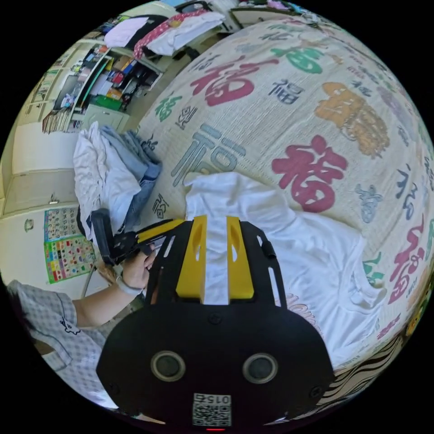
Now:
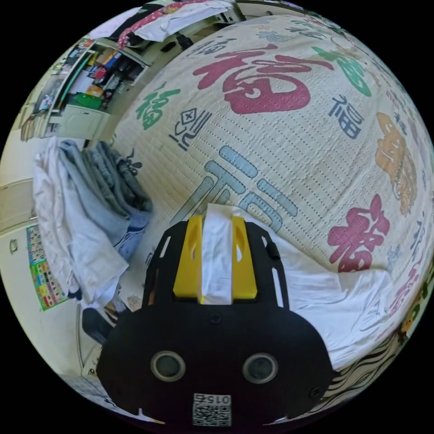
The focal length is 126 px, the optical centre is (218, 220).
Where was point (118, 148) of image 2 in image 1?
[141, 135]
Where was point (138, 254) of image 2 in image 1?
[148, 203]
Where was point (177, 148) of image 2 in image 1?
[179, 129]
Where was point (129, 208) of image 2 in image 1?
[148, 162]
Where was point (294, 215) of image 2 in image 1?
[244, 155]
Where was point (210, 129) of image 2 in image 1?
[196, 116]
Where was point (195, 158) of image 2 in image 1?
[188, 132]
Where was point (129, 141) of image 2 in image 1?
[150, 129]
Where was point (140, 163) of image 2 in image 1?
[157, 142]
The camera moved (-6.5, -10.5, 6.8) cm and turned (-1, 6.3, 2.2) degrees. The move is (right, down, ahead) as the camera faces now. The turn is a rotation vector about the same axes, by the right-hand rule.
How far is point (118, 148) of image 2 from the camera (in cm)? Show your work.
Same point in image 1: (141, 135)
Lens distortion: too large to triangulate
Depth ~ 19.6 cm
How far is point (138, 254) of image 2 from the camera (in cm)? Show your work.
Same point in image 1: (148, 203)
Lens distortion: too large to triangulate
Depth ~ 21.8 cm
